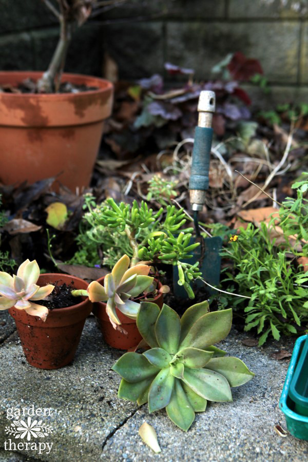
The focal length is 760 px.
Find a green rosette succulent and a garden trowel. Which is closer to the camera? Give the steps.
Green rosette succulent: pixel (180, 362), depth ≈ 71.1 cm
Garden trowel: pixel (198, 198), depth ≈ 80.6 cm
Compare the depths: 71.1 < 80.6
Answer: green rosette succulent
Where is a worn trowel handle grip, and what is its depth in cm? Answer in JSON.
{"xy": [202, 150], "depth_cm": 79.9}
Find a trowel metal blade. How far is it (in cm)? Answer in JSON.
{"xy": [205, 267], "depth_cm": 83.1}
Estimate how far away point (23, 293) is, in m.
0.703
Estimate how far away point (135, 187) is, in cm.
108.8
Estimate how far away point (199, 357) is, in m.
0.699
